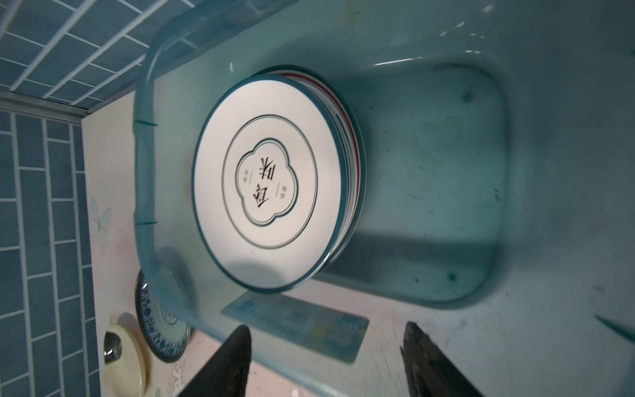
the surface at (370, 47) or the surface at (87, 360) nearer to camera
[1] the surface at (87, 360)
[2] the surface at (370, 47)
2
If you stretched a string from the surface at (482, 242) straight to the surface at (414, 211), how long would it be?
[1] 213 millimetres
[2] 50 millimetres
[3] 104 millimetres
2
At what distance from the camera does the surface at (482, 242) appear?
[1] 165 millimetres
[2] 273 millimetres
1
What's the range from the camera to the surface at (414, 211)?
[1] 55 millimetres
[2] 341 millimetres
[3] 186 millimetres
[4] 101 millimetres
3
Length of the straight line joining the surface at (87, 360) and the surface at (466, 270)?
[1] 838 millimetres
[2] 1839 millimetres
1
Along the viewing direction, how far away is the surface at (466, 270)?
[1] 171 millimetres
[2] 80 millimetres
1
